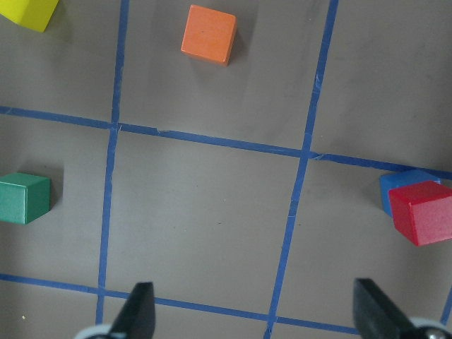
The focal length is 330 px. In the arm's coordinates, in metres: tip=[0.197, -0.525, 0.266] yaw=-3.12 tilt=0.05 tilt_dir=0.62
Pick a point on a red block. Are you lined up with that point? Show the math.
Red block: at (421, 206)
Spot straight below the gripper: (245, 185)
Error right in the image ≈ 0.175 m
Error up in the image ≈ -0.007 m
Image right, in the arm's axes = (cos(yaw), sin(yaw)) = (cos(-3.12), sin(-3.12)) = (-1.000, -0.022)
Image up, in the arm's axes = (-sin(yaw), cos(yaw)) = (0.022, -1.000)
Move = error right × image right + error up × image up = 0.175 × (-1.000, -0.022) + (-0.007) × (0.022, -1.000) = (-0.175, 0.003) m
Target = tip + move = (0.197, -0.525) + (-0.175, 0.003) = (0.022, -0.522) m
Length of the move = √((-0.175)² + 0.003²) = 0.175 m
Lined up (within 0.02 m)? 0.175 ≥ 0.02, so no
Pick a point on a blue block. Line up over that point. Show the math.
Blue block: at (390, 181)
Spot straight below the gripper: (245, 185)
Error right in the image ≈ 0.173 m
Error up in the image ≈ 0.007 m
Image right, in the arm's axes = (cos(yaw), sin(yaw)) = (cos(-3.12), sin(-3.12)) = (-1.000, -0.022)
Image up, in the arm's axes = (-sin(yaw), cos(yaw)) = (0.022, -1.000)
Move = error right × image right + error up × image up = 0.173 × (-1.000, -0.022) + 0.007 × (0.022, -1.000) = (-0.173, -0.011) m
Target = tip + move = (0.197, -0.525) + (-0.173, -0.011) = (0.024, -0.536) m
Length of the move = √((-0.173)² + (-0.011)²) = 0.173 m
Lined up before the move (within 0.02 m)? 0.173 ≥ 0.02, so no
